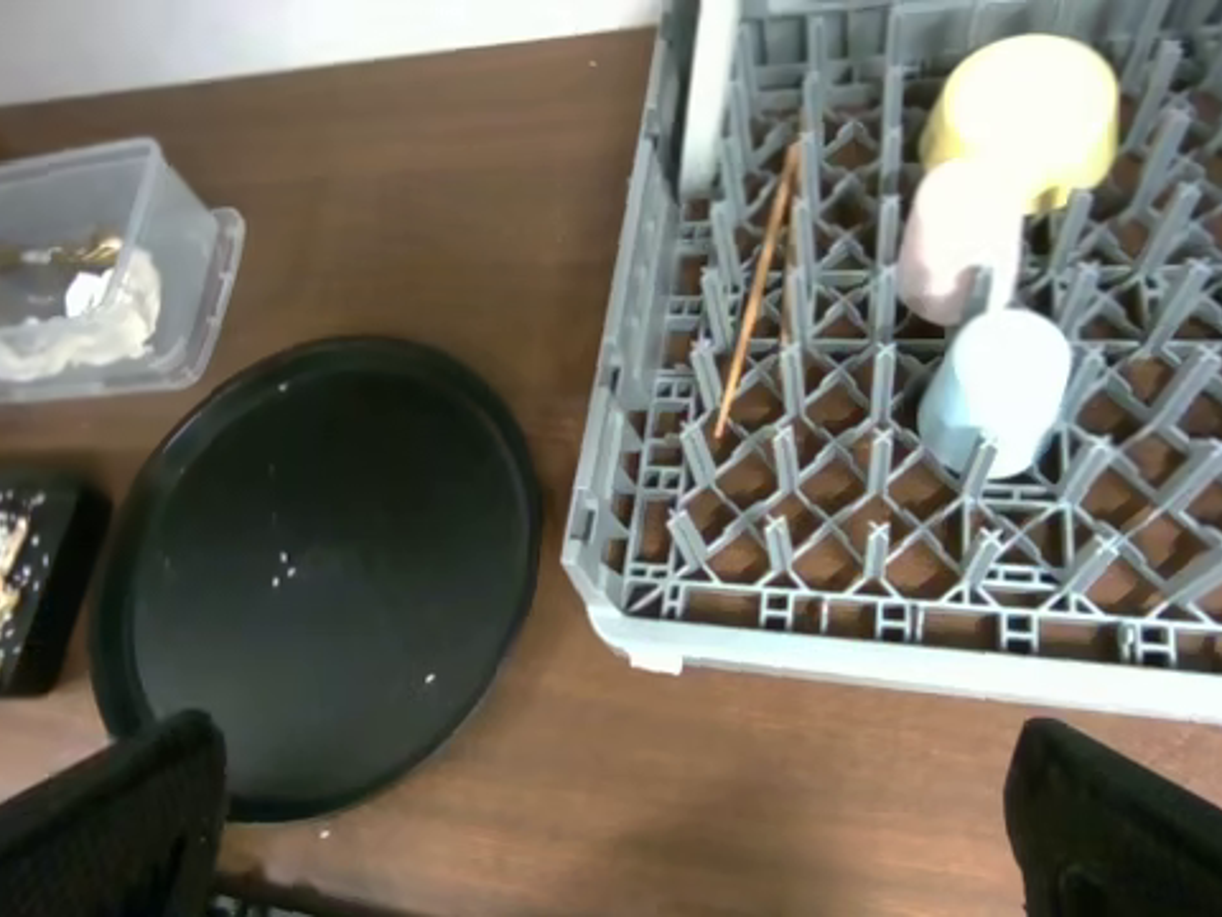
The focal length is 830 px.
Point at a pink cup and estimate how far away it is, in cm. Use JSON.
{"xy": [955, 235], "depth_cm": 46.9}
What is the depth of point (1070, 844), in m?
0.08
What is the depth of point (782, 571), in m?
0.51
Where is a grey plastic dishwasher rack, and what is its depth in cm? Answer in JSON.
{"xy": [950, 645], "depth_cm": 47.1}
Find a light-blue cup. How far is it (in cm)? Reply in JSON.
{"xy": [999, 390], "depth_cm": 42.1}
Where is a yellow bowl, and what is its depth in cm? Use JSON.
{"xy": [1027, 110], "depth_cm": 49.9}
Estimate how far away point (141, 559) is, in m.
0.65
